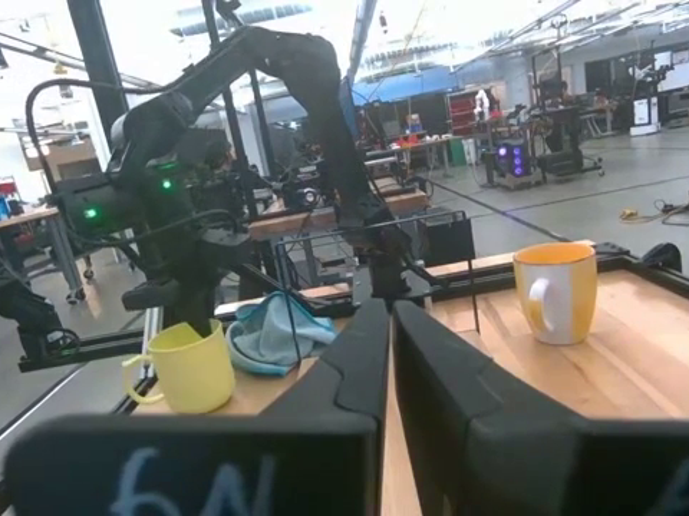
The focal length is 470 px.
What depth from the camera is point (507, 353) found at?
0.548 m

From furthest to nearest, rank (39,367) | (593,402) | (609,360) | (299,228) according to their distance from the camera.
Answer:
(299,228)
(39,367)
(609,360)
(593,402)

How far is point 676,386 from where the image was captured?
0.431 m

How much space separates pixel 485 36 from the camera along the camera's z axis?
463.8cm

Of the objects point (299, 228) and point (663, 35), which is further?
point (663, 35)

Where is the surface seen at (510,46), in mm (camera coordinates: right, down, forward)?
(1656, -2115, 4655)

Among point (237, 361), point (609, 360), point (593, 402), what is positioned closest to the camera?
point (593, 402)

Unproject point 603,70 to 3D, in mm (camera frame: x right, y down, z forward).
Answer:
(2613, -1889, 4690)

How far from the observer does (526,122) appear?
189.54 inches

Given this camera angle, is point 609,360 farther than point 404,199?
No

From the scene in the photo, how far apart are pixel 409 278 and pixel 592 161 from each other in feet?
16.146

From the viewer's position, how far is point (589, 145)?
16.148ft

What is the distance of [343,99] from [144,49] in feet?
13.623

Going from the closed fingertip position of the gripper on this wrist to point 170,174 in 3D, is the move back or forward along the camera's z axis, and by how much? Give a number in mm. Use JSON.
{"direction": "forward", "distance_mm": 406}

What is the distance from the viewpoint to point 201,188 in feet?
1.838

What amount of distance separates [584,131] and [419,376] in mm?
5521

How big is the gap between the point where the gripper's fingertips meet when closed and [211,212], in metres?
0.482

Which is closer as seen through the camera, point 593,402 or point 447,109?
point 593,402

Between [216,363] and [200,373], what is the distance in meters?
0.021

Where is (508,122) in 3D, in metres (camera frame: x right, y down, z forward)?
(1.702, -1.405, 4.841)

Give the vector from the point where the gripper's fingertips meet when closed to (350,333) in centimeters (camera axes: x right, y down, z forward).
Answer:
(-0.9, -0.4, -1.9)

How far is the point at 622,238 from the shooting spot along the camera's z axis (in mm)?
3130

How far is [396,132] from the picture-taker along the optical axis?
15.491 ft

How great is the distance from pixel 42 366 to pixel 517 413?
879 mm

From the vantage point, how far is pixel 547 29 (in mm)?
4649

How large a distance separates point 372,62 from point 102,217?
4560mm

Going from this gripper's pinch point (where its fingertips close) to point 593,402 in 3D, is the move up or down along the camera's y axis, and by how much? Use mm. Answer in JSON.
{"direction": "down", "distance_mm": 116}
